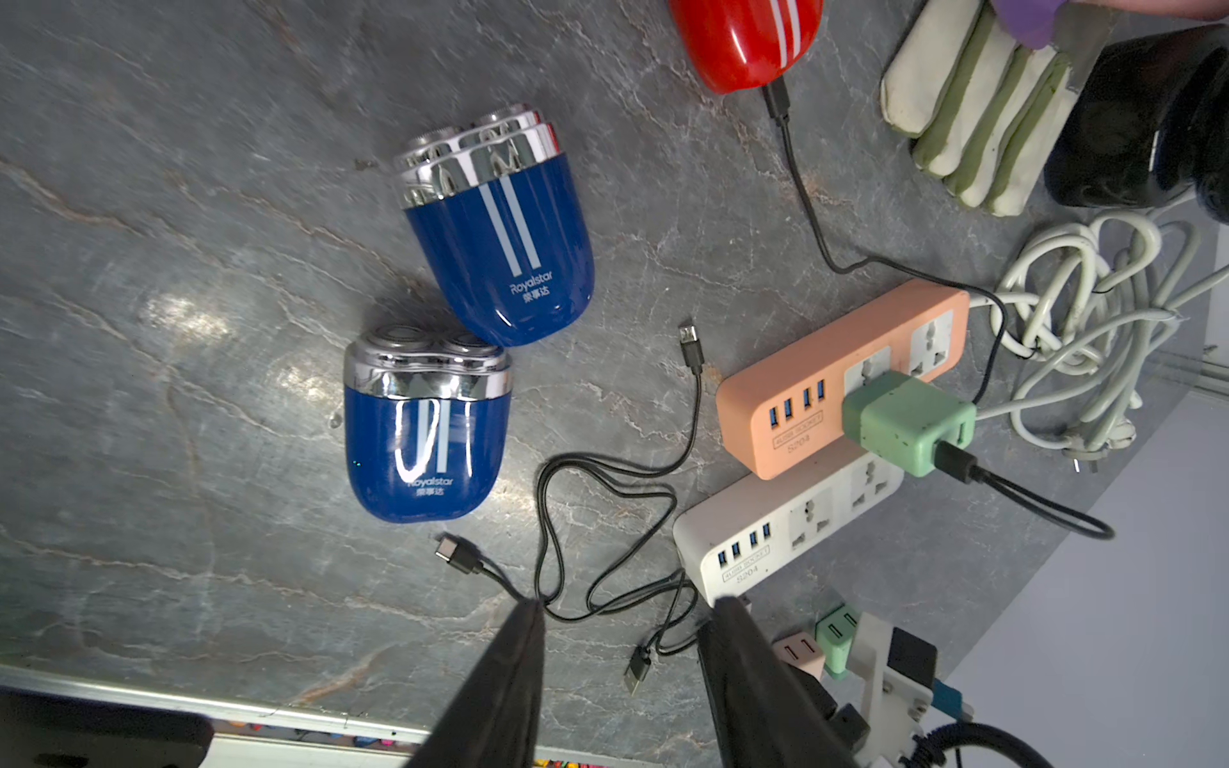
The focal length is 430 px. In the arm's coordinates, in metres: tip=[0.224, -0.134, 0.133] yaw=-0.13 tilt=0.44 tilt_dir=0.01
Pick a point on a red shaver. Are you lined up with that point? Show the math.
Red shaver: pixel (749, 38)
Going straight down, the gripper lands at: (508, 399)
Error right in the image ≈ 0.090 m
Error up in the image ≈ 0.127 m
Image right, in the arm's axes = (cos(yaw), sin(yaw)) = (cos(-0.13), sin(-0.13)) = (0.992, -0.130)
Image up, in the arm's axes = (-sin(yaw), cos(yaw)) = (0.130, 0.992)
Move = error right * image right + error up * image up = 0.090 * (0.992, -0.130) + 0.127 * (0.130, 0.992) = (0.106, 0.114) m
New position = tip + move = (0.224, -0.134) + (0.106, 0.114) = (0.330, -0.020) m
Length of the move = sqrt(0.106^2 + 0.114^2) = 0.156 m
Lined up (within 0.02 m)? 0.156 >= 0.02, so no
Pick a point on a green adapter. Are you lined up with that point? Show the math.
Green adapter: pixel (902, 414)
Going straight down, the gripper lands at: (508, 399)
Error right in the image ≈ 0.179 m
Error up in the image ≈ -0.016 m
Image right, in the arm's axes = (cos(yaw), sin(yaw)) = (cos(-0.13), sin(-0.13)) = (0.992, -0.130)
Image up, in the arm's axes = (-sin(yaw), cos(yaw)) = (0.130, 0.992)
Move = error right * image right + error up * image up = 0.179 * (0.992, -0.130) + (-0.016) * (0.130, 0.992) = (0.175, -0.039) m
New position = tip + move = (0.224, -0.134) + (0.175, -0.039) = (0.399, -0.173) m
Length of the move = sqrt(0.175^2 + (-0.039)^2) = 0.179 m
Lined up (within 0.02 m)? 0.179 >= 0.02, so no
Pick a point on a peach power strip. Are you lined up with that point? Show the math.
Peach power strip: pixel (778, 401)
Going straight down, the gripper lands at: (508, 399)
Error right in the image ≈ 0.127 m
Error up in the image ≈ -0.013 m
Image right, in the arm's axes = (cos(yaw), sin(yaw)) = (cos(-0.13), sin(-0.13)) = (0.992, -0.130)
Image up, in the arm's axes = (-sin(yaw), cos(yaw)) = (0.130, 0.992)
Move = error right * image right + error up * image up = 0.127 * (0.992, -0.130) + (-0.013) * (0.130, 0.992) = (0.124, -0.029) m
New position = tip + move = (0.224, -0.134) + (0.124, -0.029) = (0.348, -0.163) m
Length of the move = sqrt(0.124^2 + (-0.029)^2) = 0.127 m
Lined up (within 0.02 m)? 0.127 >= 0.02, so no
